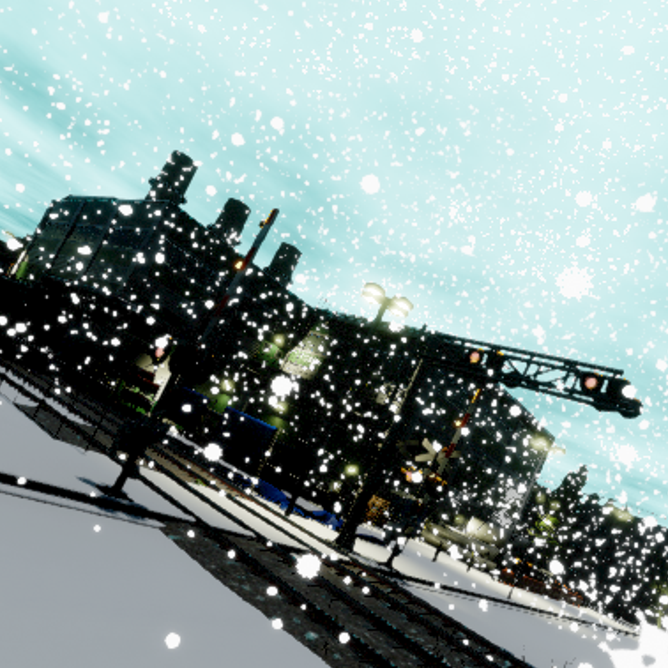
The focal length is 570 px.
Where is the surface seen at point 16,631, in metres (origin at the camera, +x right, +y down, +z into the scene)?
(-3.33, 3.17, 5.84)

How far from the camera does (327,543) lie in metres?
18.8

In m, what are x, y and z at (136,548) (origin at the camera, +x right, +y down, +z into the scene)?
(-3.67, 4.10, 10.45)

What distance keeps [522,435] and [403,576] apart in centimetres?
3743

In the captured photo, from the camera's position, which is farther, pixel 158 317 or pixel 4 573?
pixel 158 317

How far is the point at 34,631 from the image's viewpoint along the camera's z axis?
5990 mm

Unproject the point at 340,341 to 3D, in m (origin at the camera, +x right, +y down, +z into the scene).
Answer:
(0.72, 1.05, 49.80)

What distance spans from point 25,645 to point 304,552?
455 inches

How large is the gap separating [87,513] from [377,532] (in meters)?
25.4

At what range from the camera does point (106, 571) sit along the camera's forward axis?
28.4 feet

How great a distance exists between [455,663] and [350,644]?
3.80 meters

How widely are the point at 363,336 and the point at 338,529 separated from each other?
2519 cm

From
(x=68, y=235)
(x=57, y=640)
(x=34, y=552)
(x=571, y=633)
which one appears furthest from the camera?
(x=68, y=235)

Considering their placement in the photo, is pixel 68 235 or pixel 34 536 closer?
pixel 34 536

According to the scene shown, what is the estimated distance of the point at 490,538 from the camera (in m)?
46.2

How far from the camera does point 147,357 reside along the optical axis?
44.1m

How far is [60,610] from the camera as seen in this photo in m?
6.73

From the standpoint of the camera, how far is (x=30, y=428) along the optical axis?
17.6 m

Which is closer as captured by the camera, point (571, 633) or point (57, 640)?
point (57, 640)

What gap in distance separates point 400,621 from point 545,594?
3477 cm

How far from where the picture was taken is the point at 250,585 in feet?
35.6

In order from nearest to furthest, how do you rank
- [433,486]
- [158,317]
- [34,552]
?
1. [34,552]
2. [433,486]
3. [158,317]

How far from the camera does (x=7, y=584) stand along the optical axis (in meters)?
6.85
